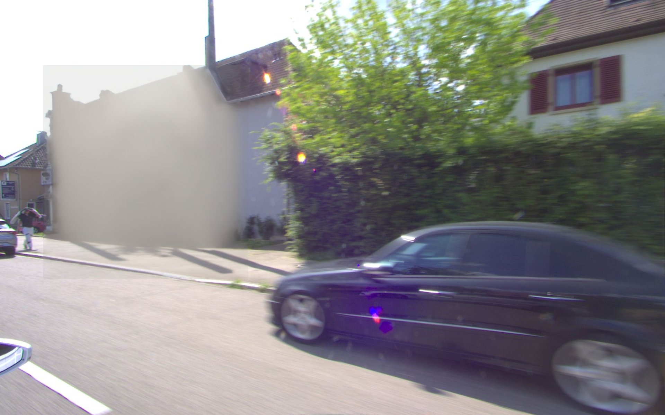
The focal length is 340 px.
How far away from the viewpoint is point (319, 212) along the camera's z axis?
10796mm

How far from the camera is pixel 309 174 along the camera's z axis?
11191mm

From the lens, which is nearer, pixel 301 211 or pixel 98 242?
pixel 301 211

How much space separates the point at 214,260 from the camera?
11020 millimetres

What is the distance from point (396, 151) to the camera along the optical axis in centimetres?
987

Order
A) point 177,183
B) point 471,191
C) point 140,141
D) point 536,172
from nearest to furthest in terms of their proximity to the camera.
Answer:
point 536,172 < point 471,191 < point 177,183 < point 140,141

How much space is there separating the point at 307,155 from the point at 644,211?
27.8ft

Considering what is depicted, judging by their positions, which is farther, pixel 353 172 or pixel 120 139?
pixel 120 139

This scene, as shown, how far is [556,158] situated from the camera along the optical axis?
7.89 meters

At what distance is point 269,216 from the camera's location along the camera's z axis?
16.8 metres

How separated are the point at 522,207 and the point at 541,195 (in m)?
0.61

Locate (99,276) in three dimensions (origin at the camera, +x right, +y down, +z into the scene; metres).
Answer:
(-5.86, 1.52, 8.54)

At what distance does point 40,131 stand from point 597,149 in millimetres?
48840

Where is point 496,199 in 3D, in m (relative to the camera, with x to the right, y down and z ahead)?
(3.96, -0.33, 8.26)

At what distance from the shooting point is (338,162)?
33.7 ft

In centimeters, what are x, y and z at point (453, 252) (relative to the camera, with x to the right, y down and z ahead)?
(115, 36, 324)

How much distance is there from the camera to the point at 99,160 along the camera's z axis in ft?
81.3

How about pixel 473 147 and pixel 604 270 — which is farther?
pixel 473 147

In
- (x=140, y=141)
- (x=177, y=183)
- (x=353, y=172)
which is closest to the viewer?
(x=353, y=172)

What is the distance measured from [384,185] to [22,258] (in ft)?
42.9

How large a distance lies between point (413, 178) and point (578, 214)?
377cm

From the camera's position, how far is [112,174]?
24.0 m

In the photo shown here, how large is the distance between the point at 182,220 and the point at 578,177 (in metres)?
15.4
